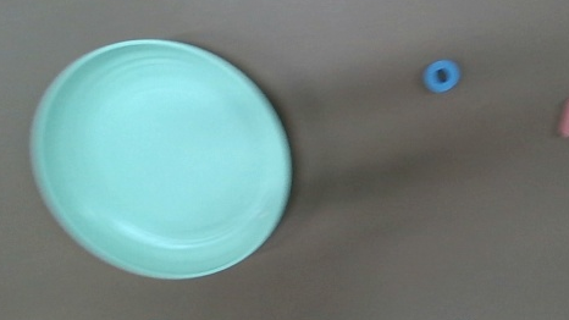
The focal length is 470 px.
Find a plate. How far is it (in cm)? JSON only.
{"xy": [161, 153], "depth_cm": 39.0}
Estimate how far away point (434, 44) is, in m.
0.37
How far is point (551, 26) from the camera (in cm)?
36.6
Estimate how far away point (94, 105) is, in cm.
37.4
